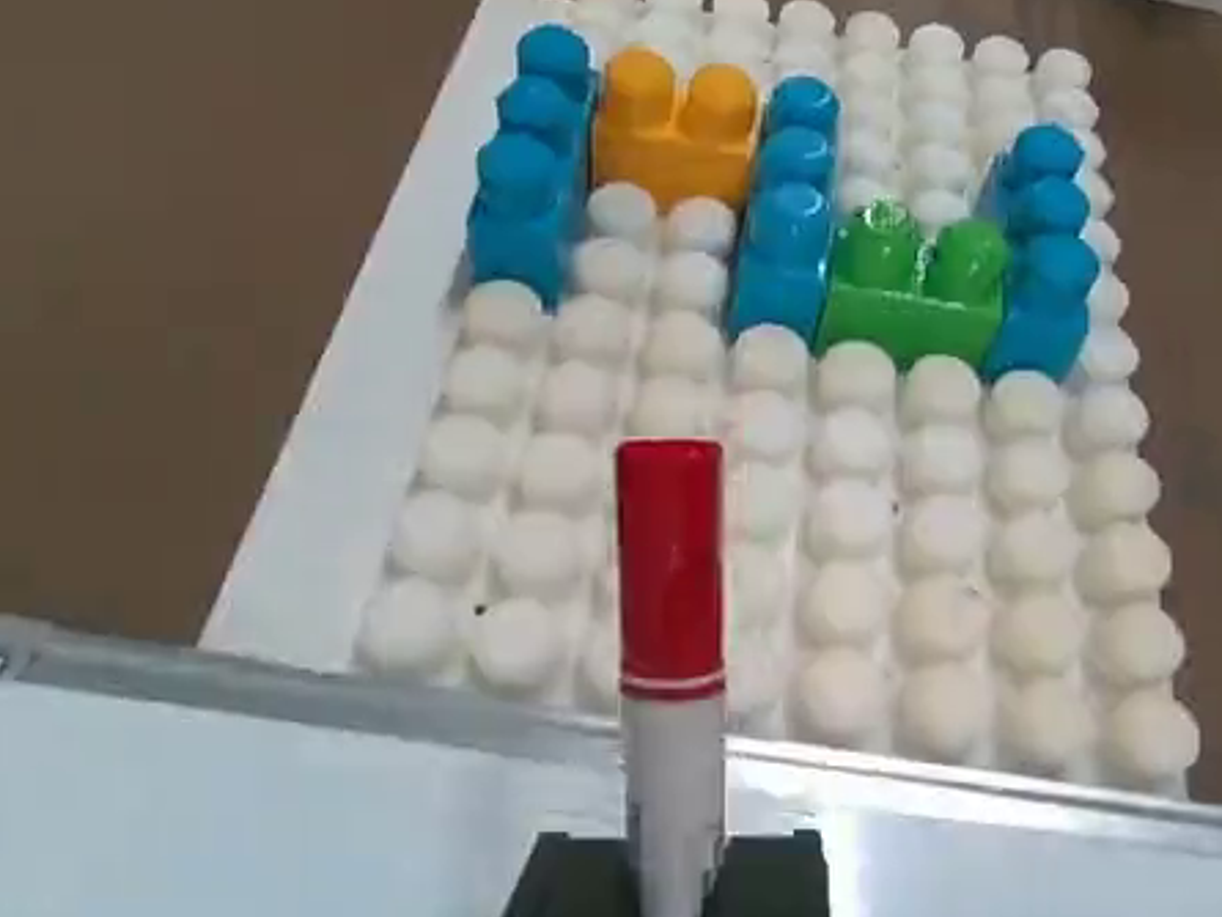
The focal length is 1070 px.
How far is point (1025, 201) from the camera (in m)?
0.383
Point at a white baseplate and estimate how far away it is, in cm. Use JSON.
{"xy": [948, 566], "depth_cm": 33.7}
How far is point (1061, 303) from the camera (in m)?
0.370
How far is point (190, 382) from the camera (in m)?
0.363
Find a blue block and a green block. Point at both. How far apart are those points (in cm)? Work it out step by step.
Blue block: at (784, 256), depth ≈ 36.4 cm
Green block: at (913, 297), depth ≈ 37.1 cm
Offset in the image plane ≈ 4.7 cm
Depth offset = 37.1 - 36.4 = 0.7 cm
Distance = √(offset in the image plane² + depth offset²) = √(4.7² + 0.7²) = 4.8 cm
